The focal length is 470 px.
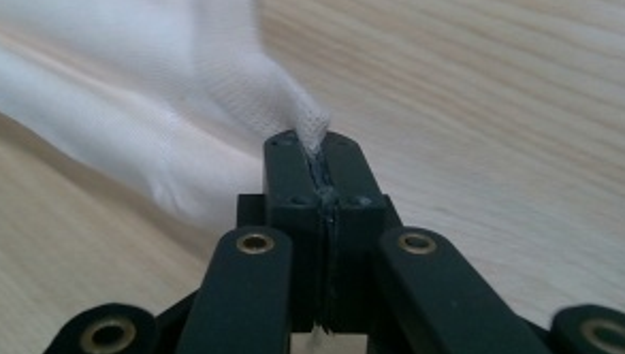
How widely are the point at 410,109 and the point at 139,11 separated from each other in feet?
0.330

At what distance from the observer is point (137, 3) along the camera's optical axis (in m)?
0.159

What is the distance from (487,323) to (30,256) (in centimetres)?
15.3

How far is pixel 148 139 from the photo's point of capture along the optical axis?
0.131m

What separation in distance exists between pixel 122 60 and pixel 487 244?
126 millimetres

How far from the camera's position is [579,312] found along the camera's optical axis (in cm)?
6.3

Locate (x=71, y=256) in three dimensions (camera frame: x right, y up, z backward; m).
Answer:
(-0.082, -0.027, -0.152)

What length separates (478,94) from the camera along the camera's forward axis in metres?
0.153

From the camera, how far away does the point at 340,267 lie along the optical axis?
0.081 m

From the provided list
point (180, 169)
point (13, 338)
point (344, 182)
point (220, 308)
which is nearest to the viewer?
point (220, 308)

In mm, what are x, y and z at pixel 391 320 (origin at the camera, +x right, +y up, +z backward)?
(12, -23, -76)

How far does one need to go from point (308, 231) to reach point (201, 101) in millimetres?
70

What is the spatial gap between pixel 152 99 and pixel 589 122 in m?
0.133

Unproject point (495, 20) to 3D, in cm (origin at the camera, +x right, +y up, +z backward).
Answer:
(6.4, 5.5, -16.4)

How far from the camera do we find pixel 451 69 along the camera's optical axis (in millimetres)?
159

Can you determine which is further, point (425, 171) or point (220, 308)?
point (425, 171)

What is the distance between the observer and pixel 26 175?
0.169 metres

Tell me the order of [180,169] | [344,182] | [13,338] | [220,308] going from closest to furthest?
[220,308], [344,182], [180,169], [13,338]

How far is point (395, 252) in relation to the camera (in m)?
0.073

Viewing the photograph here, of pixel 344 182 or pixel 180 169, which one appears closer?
pixel 344 182

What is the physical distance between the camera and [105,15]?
0.155m

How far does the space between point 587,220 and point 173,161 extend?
11.3cm

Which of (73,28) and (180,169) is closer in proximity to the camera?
(180,169)
